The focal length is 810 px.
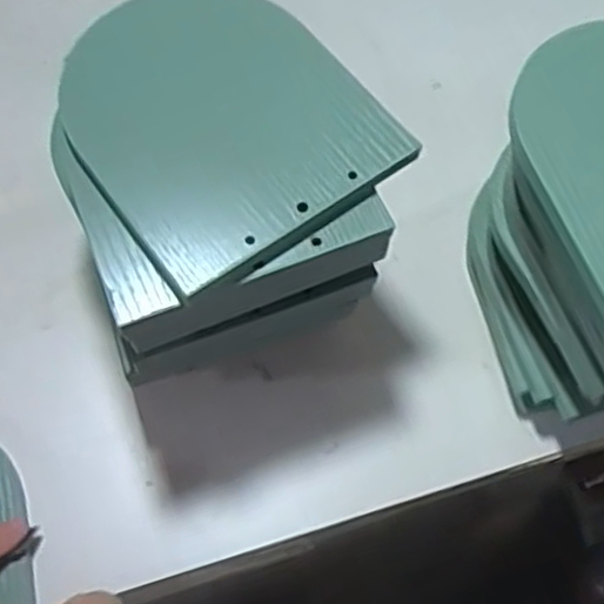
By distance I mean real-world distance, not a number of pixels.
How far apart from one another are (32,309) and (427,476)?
292 mm

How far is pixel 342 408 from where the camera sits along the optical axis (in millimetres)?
560

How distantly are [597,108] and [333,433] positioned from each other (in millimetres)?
268

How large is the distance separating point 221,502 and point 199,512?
1.6 cm

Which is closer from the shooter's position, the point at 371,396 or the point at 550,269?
the point at 550,269

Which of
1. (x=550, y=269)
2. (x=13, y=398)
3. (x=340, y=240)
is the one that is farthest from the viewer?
(x=13, y=398)

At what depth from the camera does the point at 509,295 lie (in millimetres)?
535

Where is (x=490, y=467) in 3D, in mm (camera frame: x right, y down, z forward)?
(123, 106, 548)

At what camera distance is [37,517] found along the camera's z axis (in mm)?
532

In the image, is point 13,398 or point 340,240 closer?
point 340,240

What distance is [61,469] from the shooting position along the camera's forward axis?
1.778ft

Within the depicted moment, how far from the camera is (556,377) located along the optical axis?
520 millimetres

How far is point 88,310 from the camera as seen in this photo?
57.5cm

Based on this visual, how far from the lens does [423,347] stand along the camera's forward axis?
57.6 cm

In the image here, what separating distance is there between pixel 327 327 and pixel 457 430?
11.1 cm

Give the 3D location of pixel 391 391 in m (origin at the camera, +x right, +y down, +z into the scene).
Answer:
(0.061, 0.060, 0.562)

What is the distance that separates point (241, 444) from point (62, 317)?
153 millimetres

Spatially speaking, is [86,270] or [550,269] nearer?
[550,269]

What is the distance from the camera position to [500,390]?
57.6 centimetres

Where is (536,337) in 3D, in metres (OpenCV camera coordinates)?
(0.147, 0.021, 0.518)

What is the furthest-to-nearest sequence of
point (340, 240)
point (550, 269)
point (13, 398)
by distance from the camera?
point (13, 398)
point (550, 269)
point (340, 240)

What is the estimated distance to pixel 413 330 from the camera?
576 mm
